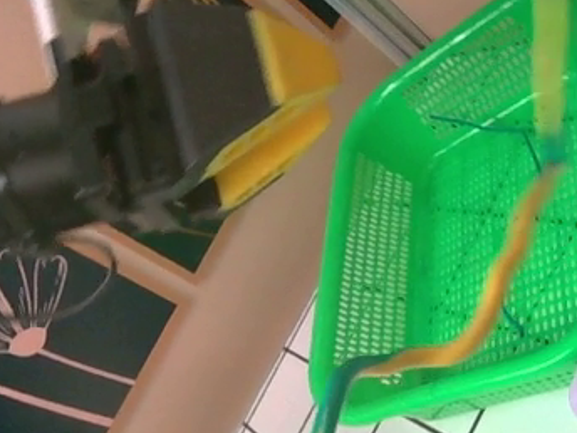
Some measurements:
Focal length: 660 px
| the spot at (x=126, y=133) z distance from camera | 22.9 centimetres |
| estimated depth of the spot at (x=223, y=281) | 82.1 centimetres |
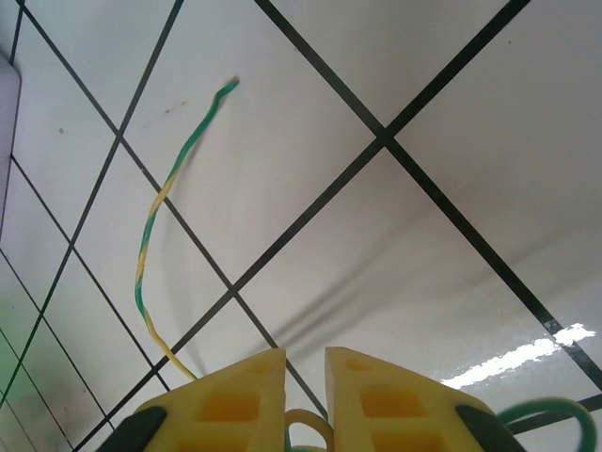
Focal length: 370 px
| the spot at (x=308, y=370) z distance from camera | 16.3 centimetres |
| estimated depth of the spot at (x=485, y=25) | 9.9 centimetres |
